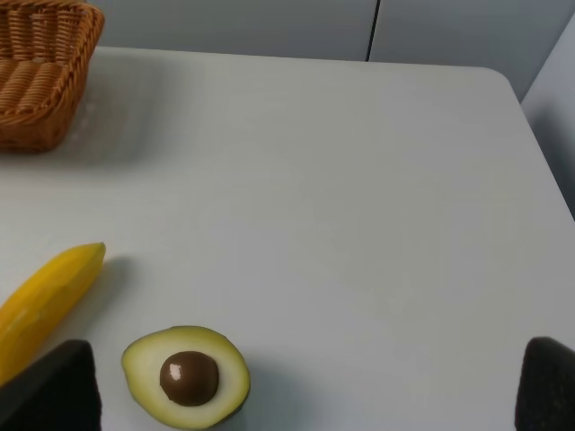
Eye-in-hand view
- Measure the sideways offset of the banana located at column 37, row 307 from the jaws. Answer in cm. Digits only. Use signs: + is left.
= 16.8
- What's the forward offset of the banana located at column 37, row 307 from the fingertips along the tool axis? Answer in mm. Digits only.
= 230
